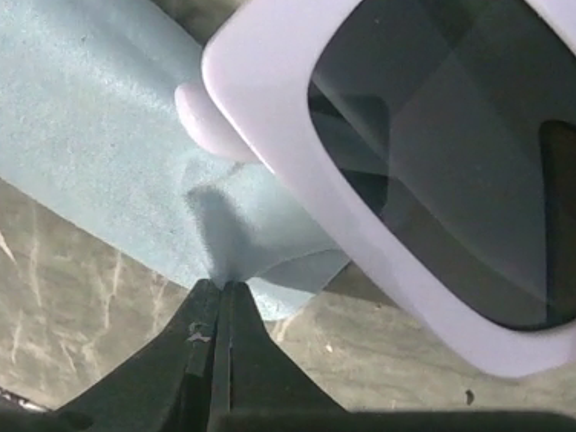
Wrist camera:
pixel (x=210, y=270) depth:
14.3cm.
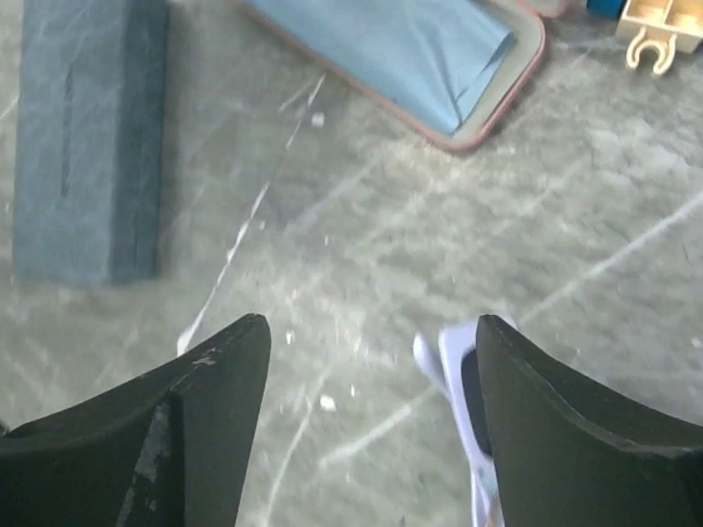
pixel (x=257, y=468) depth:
29.2cm.
